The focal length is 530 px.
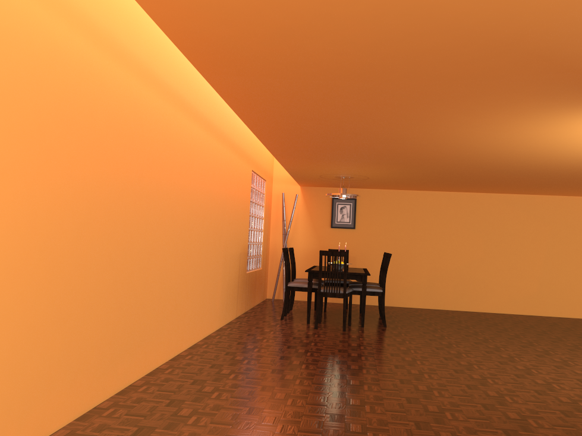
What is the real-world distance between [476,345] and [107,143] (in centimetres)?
380

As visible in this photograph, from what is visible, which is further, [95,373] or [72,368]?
[95,373]

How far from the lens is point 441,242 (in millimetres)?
7683

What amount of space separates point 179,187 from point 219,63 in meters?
1.38

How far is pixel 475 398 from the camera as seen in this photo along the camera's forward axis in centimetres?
313

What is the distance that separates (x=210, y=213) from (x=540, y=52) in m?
3.01

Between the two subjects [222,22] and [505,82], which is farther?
[505,82]

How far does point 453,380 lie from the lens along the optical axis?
3527mm

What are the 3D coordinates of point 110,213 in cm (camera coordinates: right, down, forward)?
(-93, -2, 269)

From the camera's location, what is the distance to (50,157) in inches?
84.3

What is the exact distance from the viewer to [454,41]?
7.03 feet

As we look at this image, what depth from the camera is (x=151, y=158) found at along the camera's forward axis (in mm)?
3205

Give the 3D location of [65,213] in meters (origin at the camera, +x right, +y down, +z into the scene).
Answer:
(-0.98, -0.02, 2.27)

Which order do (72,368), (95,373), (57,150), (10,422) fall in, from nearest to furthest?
(10,422), (57,150), (72,368), (95,373)

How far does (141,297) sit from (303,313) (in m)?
3.51

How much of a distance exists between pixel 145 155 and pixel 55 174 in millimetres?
965

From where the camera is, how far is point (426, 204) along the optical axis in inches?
305

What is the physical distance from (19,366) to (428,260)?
21.2ft

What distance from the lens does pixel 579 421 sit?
2.79 metres

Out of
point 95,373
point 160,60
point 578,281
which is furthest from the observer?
point 578,281

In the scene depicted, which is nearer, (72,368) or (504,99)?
(72,368)

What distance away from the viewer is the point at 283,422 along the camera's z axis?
2540 millimetres

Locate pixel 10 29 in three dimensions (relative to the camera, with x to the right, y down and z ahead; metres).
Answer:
(-1.00, -0.67, 1.86)
